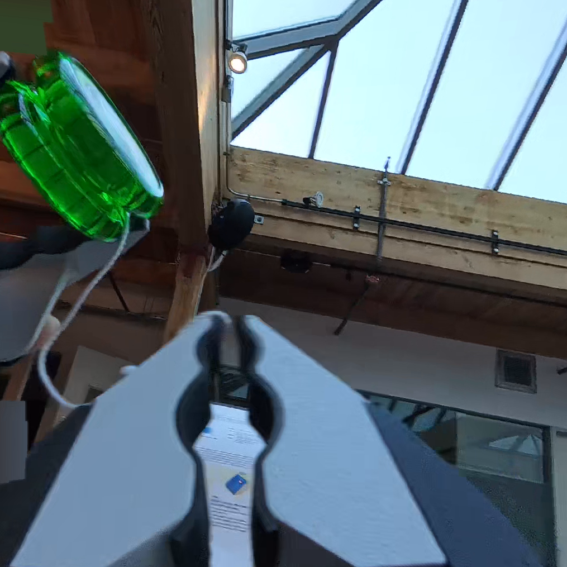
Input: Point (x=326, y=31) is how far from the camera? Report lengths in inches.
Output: 152.3 in from the camera.
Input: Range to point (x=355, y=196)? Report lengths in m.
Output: Estimated at 4.155 m.
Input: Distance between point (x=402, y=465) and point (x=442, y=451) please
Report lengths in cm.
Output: ~506.3 cm
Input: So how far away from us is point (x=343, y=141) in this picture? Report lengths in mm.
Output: The camera is 4403 mm from point (x=343, y=141).
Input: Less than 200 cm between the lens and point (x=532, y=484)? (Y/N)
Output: N
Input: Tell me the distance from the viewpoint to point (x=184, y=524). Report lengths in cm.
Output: Estimated at 6.4 cm.
